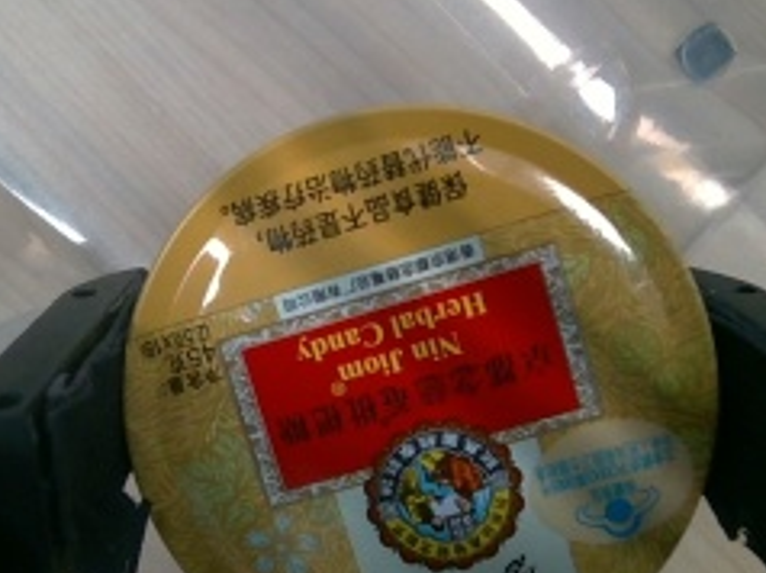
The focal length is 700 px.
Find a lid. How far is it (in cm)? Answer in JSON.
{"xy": [423, 349], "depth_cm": 7.5}
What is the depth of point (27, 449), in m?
0.062
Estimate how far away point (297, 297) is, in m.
0.075
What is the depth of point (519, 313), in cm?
7.5
